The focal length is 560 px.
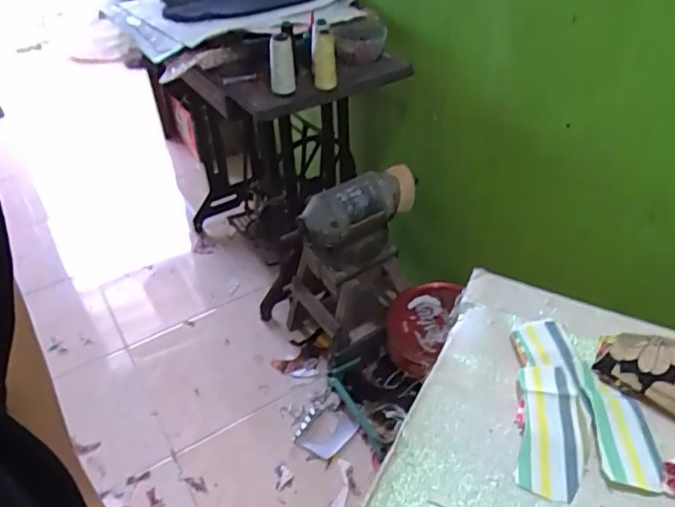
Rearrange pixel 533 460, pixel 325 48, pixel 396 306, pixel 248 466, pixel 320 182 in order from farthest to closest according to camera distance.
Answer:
pixel 320 182
pixel 396 306
pixel 248 466
pixel 325 48
pixel 533 460

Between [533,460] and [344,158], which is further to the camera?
[344,158]

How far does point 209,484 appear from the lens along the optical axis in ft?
4.238

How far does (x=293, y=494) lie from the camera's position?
1.270 m

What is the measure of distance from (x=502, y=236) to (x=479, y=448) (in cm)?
100.2

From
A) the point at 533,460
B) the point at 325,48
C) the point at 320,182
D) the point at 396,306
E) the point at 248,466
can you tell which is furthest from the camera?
the point at 320,182

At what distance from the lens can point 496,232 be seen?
146.4 centimetres

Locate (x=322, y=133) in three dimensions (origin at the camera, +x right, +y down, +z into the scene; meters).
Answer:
(-0.040, -0.317, 1.491)

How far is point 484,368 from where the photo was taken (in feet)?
1.963

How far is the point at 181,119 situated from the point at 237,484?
1490 mm

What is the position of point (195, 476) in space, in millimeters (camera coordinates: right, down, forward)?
(-331, 517, 1310)

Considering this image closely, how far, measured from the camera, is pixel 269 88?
1131 mm

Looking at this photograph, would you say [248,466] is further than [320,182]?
No

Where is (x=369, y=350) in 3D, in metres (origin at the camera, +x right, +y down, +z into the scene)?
(0.085, 0.261, 1.515)

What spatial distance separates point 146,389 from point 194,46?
0.878 metres

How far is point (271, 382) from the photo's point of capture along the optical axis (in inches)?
59.61

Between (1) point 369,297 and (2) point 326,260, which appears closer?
(2) point 326,260

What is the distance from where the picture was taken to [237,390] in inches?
59.04

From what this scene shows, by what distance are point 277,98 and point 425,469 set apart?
80.6 cm

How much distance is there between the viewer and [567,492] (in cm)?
49.1

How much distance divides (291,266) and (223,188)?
49.3 cm

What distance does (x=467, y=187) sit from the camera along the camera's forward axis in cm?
137.4

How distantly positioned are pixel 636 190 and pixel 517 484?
82.0 centimetres
